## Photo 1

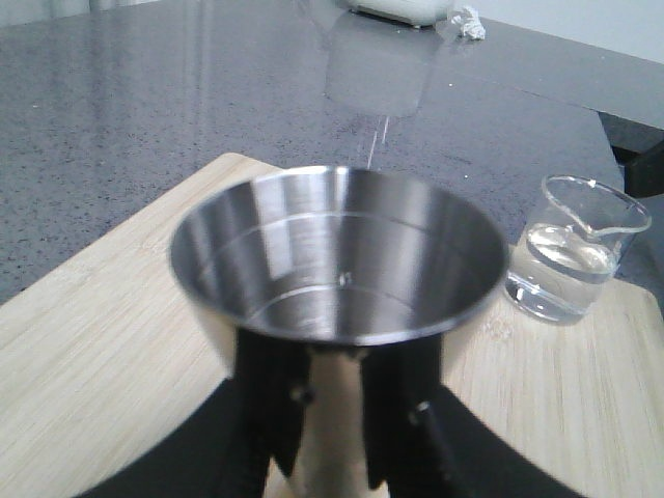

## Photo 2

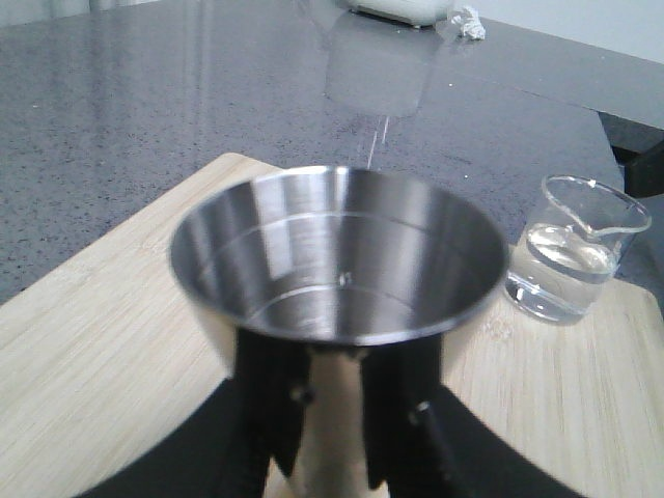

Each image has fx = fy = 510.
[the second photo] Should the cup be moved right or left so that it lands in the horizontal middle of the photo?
left
